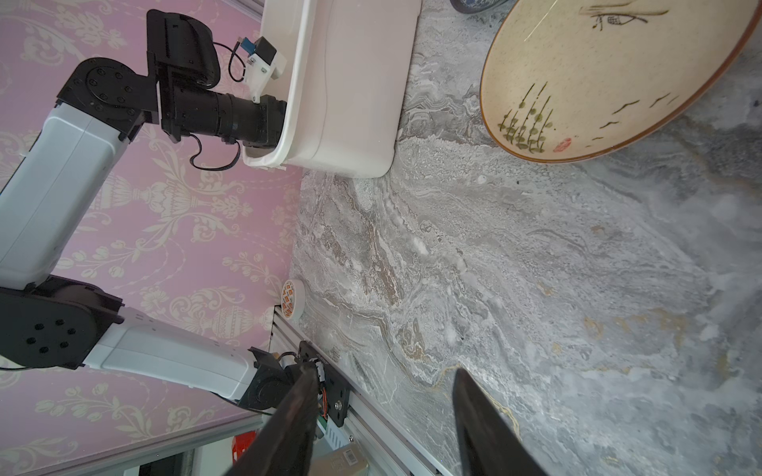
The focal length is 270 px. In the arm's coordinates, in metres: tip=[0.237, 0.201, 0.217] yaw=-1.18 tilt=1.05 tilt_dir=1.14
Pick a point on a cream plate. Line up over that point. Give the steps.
Cream plate: at (597, 82)
Where the gripper would land: (572, 337)
Offset right in the picture ≈ 0.046 m
Offset up in the picture ≈ 0.197 m
Picture right, in the arm's axes = (cos(yaw), sin(yaw)) = (cos(-1.18), sin(-1.18)) = (0.381, -0.925)
Picture up, in the arm's axes = (-sin(yaw), cos(yaw)) = (0.925, 0.381)
Move = offset right × picture right + offset up × picture up = 0.046 × (0.381, -0.925) + 0.197 × (0.925, 0.381) = (0.200, 0.033) m
Target = tip + move = (0.237, 0.201) + (0.200, 0.033) = (0.437, 0.234) m
Distance to move = √(0.200² + 0.033²) = 0.203 m
Lined up before moving (within 0.02 m)? 0.203 ≥ 0.02, so no
